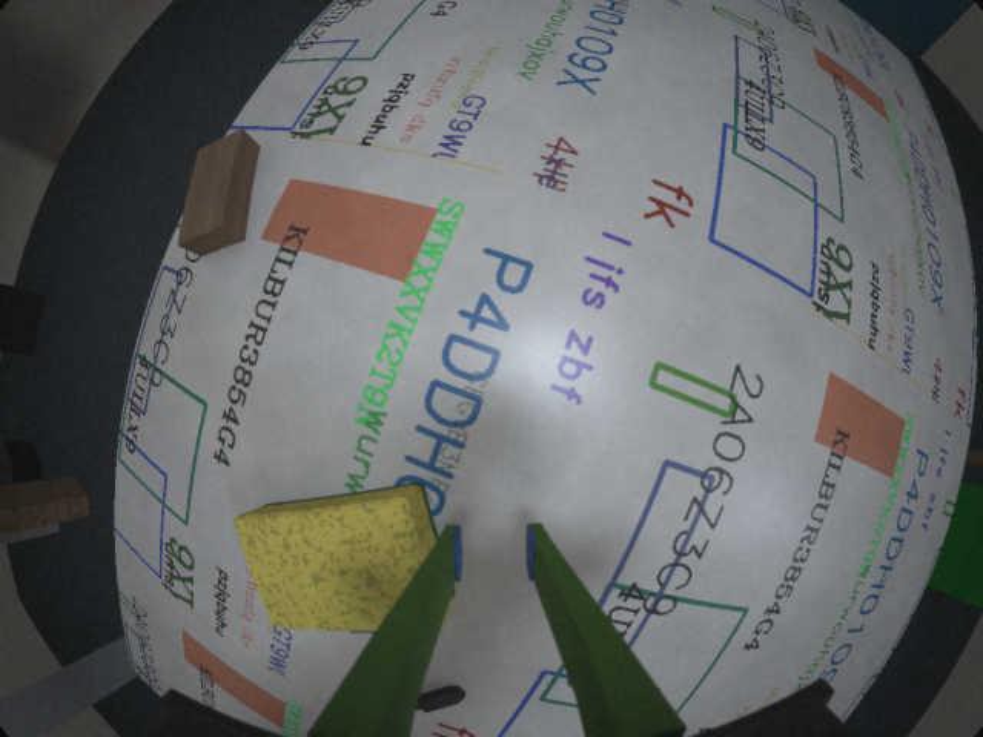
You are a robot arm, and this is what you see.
Hey, is the hand aimed at the sponge at (337, 556) to within about 1 inch?
[A] No
[B] Yes

[A] No

Please state the horizontal and vertical adjustment that aligns the gripper's axis with the plug.
[A] right 1 inch, then up 5 inches
[B] left 1 inch, then up 5 inches
[C] left 1 inch, then down 5 inches
[D] right 1 inch, then down 5 inches

[C] left 1 inch, then down 5 inches

If I want the jaws centered on the spot at (722, 684) vertically in the wrist view, how far up or down do I go?
[A] up 5 inches
[B] down 5 inches

[B] down 5 inches

